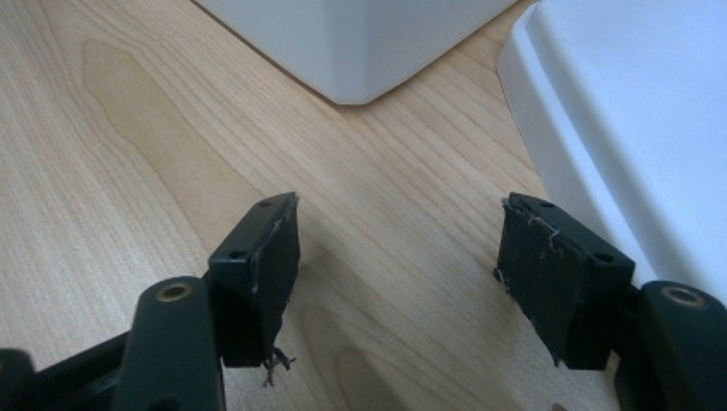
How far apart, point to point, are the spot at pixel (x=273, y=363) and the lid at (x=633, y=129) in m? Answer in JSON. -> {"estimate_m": 0.111}
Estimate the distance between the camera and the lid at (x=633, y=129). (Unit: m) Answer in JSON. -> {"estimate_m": 0.097}
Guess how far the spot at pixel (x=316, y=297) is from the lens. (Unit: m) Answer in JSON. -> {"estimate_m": 0.104}
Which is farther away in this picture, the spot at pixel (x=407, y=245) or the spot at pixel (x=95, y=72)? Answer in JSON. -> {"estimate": "spot at pixel (x=95, y=72)"}
